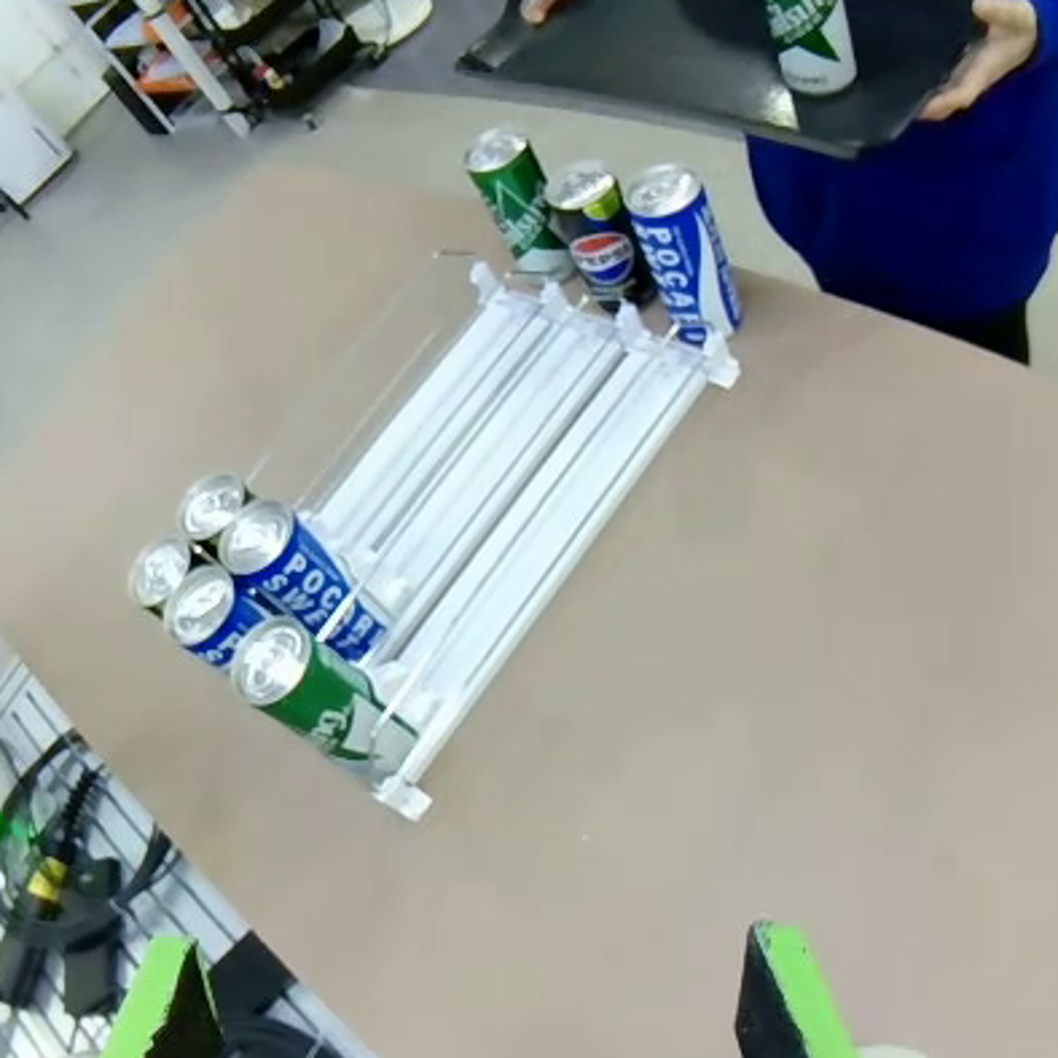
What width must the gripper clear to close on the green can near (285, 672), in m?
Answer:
About 0.046 m across.
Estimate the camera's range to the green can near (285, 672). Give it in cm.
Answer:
Close to 50.9 cm.
